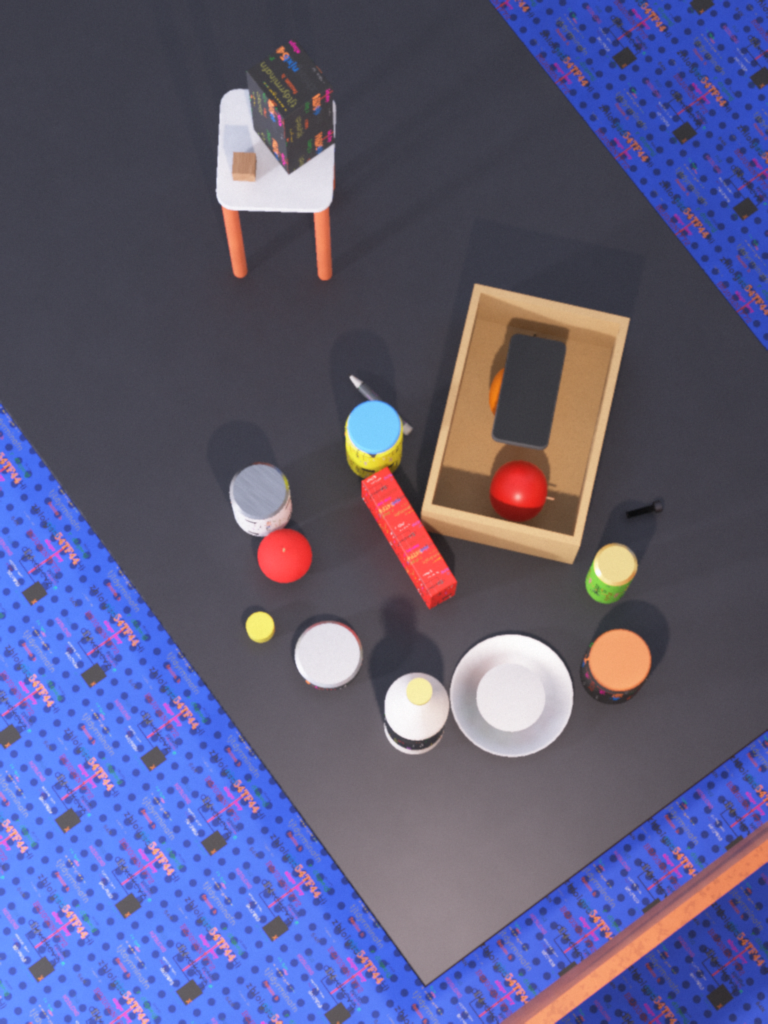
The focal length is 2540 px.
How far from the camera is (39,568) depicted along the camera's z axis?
3.894 meters

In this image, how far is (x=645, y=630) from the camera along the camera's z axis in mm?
3239

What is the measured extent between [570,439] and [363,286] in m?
0.339

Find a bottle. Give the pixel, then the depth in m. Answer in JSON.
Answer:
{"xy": [416, 713], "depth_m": 2.980}

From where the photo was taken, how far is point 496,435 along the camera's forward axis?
3.185 metres

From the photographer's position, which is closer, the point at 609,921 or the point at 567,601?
the point at 567,601

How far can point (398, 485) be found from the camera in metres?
3.183

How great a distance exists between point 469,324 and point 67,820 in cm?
109.9

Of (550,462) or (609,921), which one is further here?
(609,921)

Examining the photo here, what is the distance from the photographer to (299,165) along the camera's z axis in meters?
3.042

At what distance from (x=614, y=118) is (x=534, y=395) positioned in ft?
3.245

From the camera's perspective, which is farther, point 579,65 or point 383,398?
point 579,65

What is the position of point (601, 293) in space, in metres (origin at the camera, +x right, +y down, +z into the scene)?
(0.285, -0.287, 3.332)

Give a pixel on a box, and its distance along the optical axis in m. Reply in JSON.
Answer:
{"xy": [291, 106], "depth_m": 2.868}

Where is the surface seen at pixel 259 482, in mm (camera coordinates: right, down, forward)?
(-155, -37, 3164)

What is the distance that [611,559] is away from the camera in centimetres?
312.2

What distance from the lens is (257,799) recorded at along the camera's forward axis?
3.822 m

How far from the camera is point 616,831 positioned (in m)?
3.186

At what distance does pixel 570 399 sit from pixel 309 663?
1.598 feet
